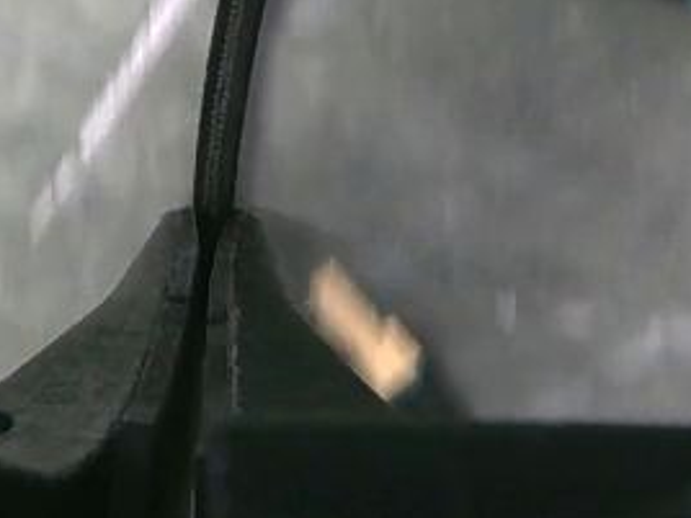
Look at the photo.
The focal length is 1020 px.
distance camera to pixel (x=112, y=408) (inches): 3.2
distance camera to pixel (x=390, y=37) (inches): 5.6
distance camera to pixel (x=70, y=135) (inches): 5.7
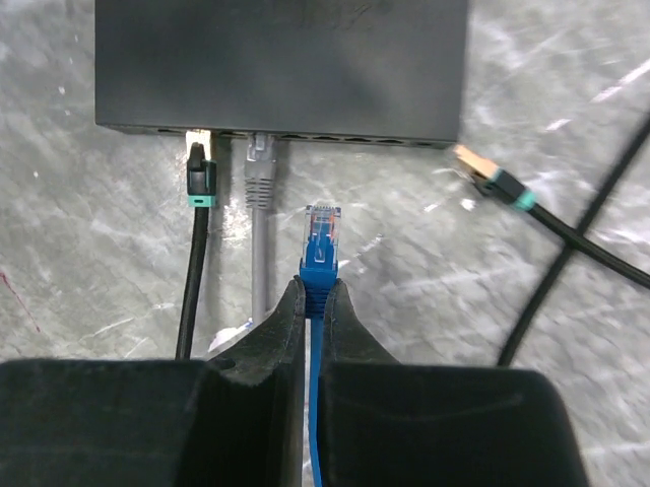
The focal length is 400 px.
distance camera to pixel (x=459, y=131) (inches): 6.6
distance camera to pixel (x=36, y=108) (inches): 7.8
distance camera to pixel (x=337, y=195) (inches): 7.8
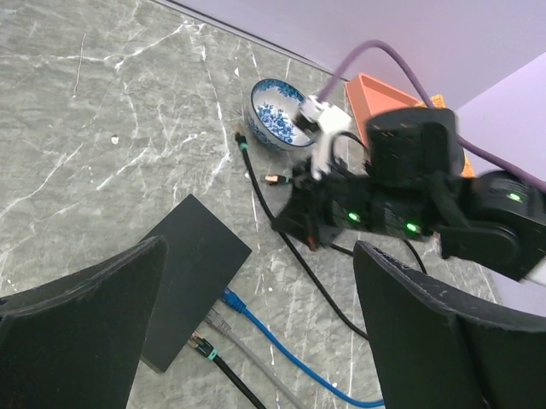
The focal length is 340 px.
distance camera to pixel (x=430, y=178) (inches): 10.7
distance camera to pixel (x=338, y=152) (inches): 24.0
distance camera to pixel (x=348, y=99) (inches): 27.8
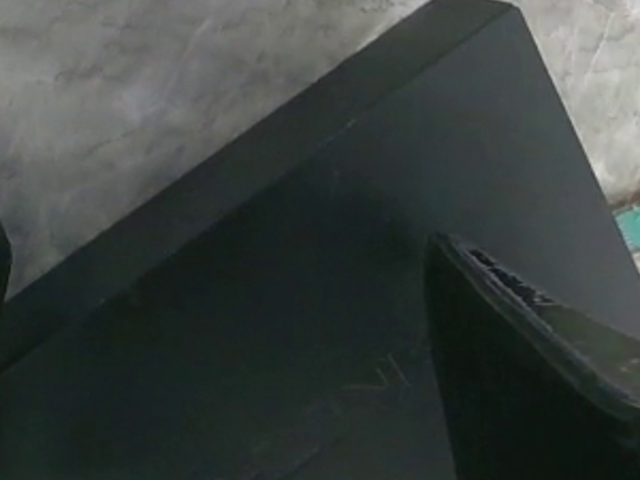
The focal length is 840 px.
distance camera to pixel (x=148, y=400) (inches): 5.8
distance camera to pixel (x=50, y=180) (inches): 6.0
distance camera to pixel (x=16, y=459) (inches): 5.7
